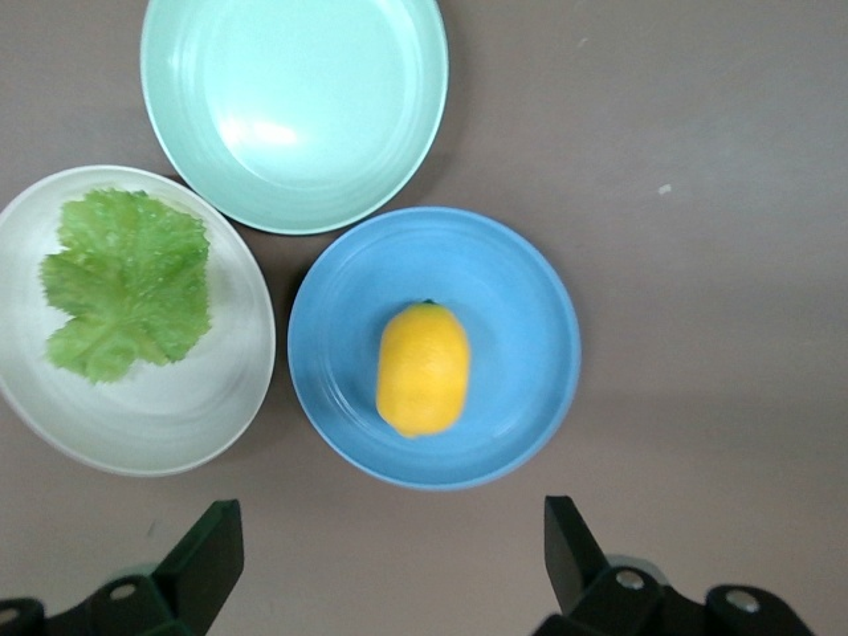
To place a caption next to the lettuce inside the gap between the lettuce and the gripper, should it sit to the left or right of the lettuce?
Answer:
Right.
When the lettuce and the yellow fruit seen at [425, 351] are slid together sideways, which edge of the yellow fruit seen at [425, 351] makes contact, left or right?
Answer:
Left.
